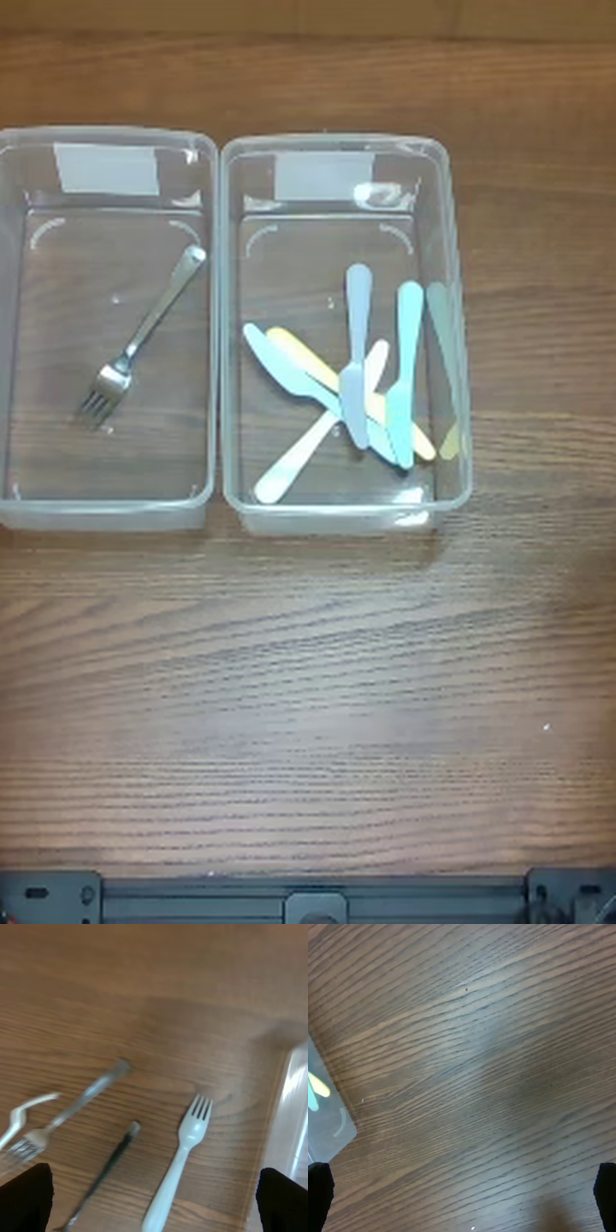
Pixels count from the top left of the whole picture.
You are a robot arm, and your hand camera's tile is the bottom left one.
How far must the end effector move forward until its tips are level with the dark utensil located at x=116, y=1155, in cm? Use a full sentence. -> Along the gripper's pointing direction, the dark utensil located at x=116, y=1155 lies ahead of the fingertips by 16.3 centimeters.
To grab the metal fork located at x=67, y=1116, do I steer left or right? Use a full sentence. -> To bring the tool in line with the metal fork located at x=67, y=1116, nudge it left.
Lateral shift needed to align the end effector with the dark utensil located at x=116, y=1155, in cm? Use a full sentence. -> For the fingers to line up with the dark utensil located at x=116, y=1155, the hand should shift 4.3 centimeters to the left.
